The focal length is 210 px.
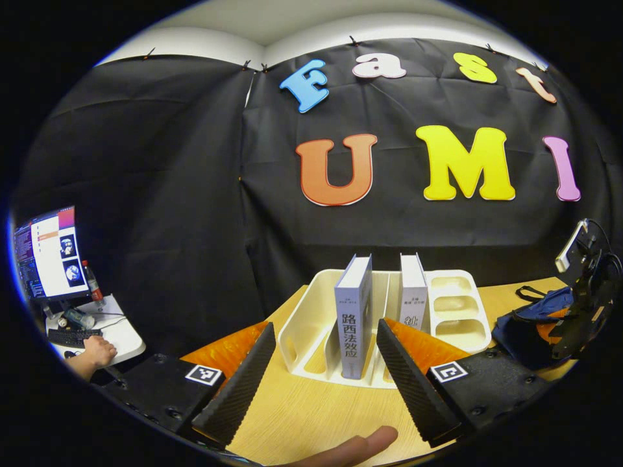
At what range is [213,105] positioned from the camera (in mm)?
656

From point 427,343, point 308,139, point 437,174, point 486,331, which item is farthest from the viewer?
point 308,139

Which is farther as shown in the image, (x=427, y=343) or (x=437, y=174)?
(x=437, y=174)

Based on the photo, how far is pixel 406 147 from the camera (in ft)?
1.918

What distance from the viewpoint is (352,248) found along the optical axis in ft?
2.268

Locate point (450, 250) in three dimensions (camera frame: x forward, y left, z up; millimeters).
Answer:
(564, -446, -61)

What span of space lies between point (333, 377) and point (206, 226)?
68.5 cm

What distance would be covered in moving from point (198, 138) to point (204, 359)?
0.848 metres

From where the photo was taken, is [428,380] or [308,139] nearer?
[428,380]

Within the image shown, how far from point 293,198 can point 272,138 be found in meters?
0.297

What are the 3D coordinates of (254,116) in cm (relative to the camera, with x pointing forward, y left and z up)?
(75.1, 25.8, 57.8)

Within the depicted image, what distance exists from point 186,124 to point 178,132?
0.164ft

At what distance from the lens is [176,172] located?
2.014 ft

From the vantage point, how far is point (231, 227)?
0.784 meters

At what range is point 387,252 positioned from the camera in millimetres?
652

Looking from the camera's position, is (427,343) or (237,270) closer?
(427,343)

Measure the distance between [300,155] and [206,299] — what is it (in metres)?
0.719

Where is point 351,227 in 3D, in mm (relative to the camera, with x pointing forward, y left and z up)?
(687, -133, 21)

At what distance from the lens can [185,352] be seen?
619 mm

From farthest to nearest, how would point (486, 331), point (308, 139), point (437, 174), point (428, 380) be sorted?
point (308, 139) → point (437, 174) → point (486, 331) → point (428, 380)

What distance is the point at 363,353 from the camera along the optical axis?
276 millimetres

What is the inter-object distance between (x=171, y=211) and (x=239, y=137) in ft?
1.467

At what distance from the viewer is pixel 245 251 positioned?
82.8 cm
